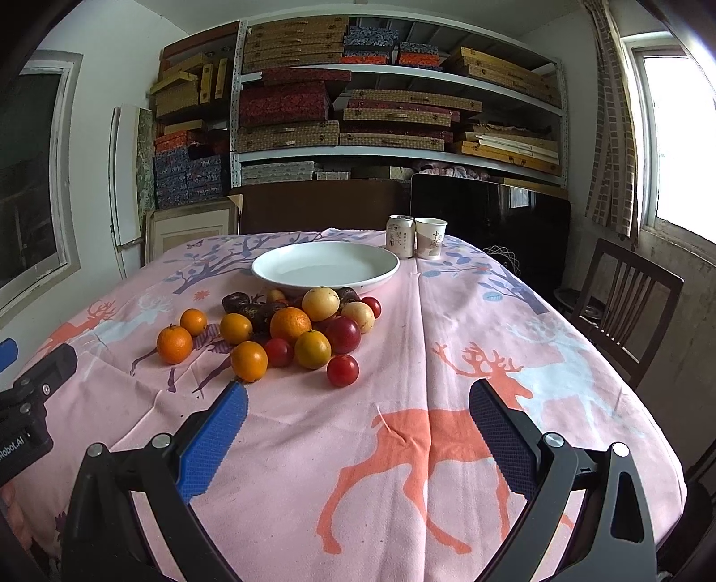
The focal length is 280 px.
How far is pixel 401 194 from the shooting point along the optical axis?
1.272m

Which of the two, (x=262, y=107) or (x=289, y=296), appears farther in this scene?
(x=262, y=107)

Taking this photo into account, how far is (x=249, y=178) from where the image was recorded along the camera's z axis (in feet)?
4.180

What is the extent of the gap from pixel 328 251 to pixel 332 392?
1.260ft

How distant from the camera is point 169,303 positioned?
384mm

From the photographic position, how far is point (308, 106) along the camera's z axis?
3.354 ft

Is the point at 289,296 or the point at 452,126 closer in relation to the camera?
the point at 289,296

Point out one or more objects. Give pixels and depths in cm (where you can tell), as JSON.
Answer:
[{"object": "can", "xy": [399, 236], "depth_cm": 57.2}, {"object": "paper cup", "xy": [431, 238], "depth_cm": 56.4}, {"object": "fruits", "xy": [287, 331], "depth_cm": 28.0}, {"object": "white plate", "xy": [385, 273]}]

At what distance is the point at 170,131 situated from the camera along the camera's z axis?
113.5 cm

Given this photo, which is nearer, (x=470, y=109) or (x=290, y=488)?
(x=290, y=488)

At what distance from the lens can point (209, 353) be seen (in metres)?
0.285

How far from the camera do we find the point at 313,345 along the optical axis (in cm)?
26.0

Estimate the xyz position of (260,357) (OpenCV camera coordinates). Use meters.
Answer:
(-0.094, 0.049, 0.244)

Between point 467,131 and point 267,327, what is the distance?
144.8 cm

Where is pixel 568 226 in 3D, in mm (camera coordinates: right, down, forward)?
(1188, -450, 1190)

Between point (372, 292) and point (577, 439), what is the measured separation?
1.141 feet

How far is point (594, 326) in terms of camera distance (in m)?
0.650

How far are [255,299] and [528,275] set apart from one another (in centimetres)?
142.3
